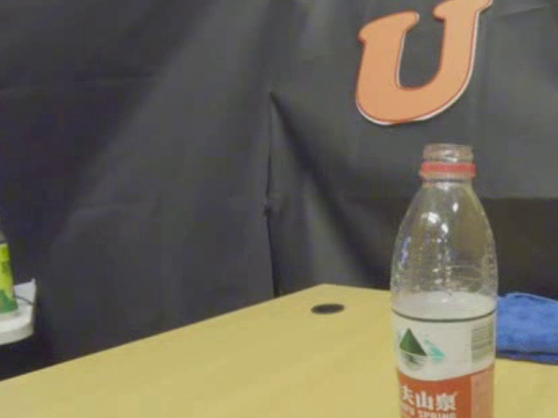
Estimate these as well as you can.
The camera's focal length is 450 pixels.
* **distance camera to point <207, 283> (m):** 1.08
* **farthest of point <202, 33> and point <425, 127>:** point <202, 33>
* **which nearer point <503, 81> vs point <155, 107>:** point <503, 81>
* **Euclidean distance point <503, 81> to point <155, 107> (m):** 0.92
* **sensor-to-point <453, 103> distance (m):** 0.73
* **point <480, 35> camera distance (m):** 0.69
